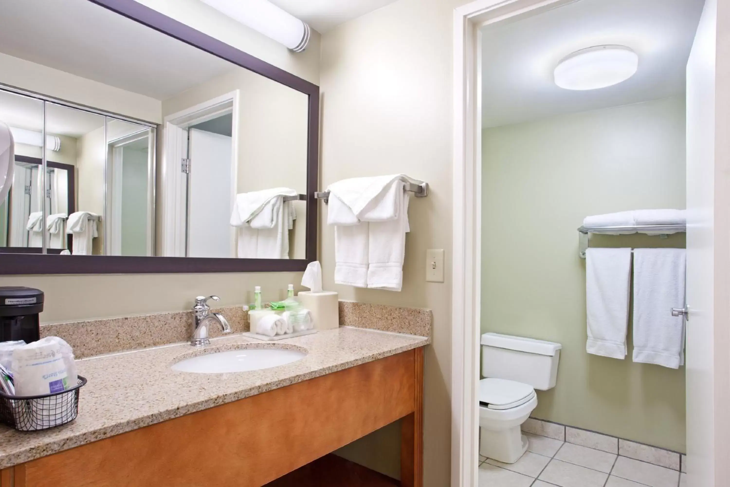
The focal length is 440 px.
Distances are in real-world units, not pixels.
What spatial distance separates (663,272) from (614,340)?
0.47 meters

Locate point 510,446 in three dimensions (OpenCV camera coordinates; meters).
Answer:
(0.81, 1.14, 2.46)

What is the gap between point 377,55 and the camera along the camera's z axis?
70.1 inches

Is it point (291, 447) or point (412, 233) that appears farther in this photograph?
point (412, 233)

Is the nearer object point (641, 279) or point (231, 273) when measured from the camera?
point (231, 273)

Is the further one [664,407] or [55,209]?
[664,407]

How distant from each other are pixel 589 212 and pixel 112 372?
266 centimetres

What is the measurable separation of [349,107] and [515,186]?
1.63 metres

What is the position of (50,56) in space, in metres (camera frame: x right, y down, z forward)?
(-0.85, -0.50, 1.18)

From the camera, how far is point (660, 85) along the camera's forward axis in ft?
7.68

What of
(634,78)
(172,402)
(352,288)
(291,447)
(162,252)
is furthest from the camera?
(634,78)

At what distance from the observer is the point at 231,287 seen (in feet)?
5.30

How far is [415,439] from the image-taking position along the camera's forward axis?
60.3 inches

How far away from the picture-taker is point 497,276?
311cm

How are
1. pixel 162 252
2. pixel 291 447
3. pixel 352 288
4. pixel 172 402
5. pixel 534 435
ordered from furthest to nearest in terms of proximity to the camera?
pixel 534 435
pixel 352 288
pixel 162 252
pixel 291 447
pixel 172 402

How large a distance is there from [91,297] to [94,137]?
452 millimetres

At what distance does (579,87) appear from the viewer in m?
2.17

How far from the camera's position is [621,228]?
96.0 inches

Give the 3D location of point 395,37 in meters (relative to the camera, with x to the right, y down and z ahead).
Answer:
(0.12, -0.81, 1.73)

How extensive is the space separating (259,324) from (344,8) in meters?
1.29

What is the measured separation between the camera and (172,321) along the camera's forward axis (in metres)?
1.39

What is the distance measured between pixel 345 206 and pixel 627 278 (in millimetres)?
1818

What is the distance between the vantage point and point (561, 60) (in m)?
2.08
